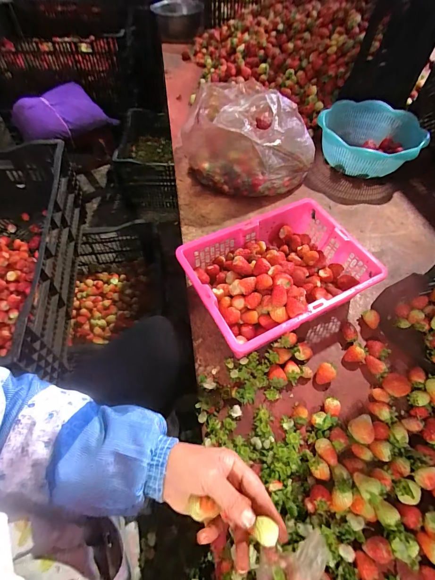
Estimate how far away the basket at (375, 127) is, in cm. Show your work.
Edges: (321, 139), (430, 139)
Actual size ≈ 27.7 cm
Size in the image = 430 − 321 = 109 px
Focal length ≈ 300 px
Distance from the camera = focal length × actual size ÷ size in the image = 300 × 27.7 ÷ 109 = 76.2 cm
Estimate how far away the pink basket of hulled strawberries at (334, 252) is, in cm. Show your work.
Edges: (206, 309), (349, 233)
Actual size ≈ 27.3 cm
Size in the image = √((349 − 206)² + (309 − 233)²) = 162 px
Distance from the camera = focal length × actual size ÷ size in the image = 300 × 27.3 ÷ 162 = 50.6 cm
